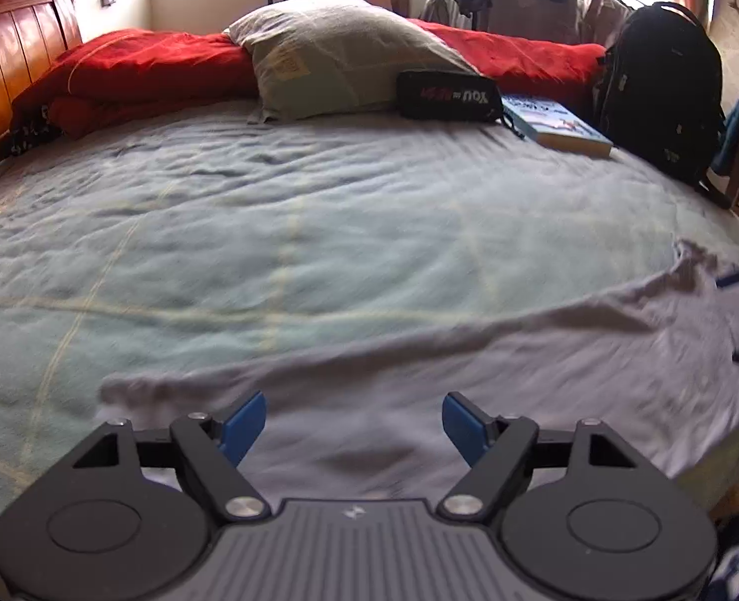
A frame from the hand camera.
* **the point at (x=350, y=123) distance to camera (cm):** 54
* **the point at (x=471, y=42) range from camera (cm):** 82
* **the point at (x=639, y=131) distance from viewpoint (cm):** 63
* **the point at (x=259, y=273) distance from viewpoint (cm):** 27
